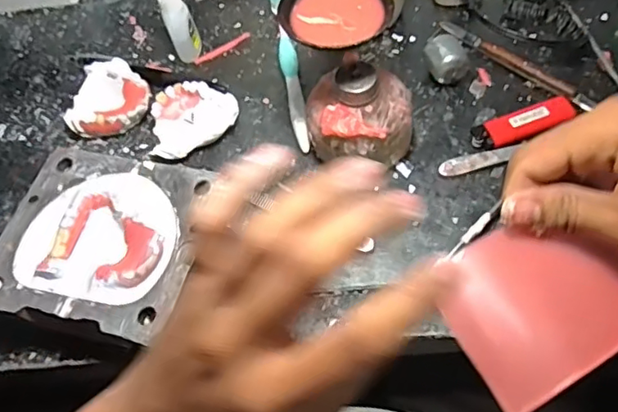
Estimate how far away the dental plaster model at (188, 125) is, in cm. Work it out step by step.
Edge pixels: (150, 111), (239, 111)
Physical span ≈ 6.9 cm
Apparent span = 239 − 150 = 89 px
Focal length ≈ 570 px
Distance = focal length × physical span ÷ apparent span = 570 × 6.9 ÷ 89 = 44.2 cm
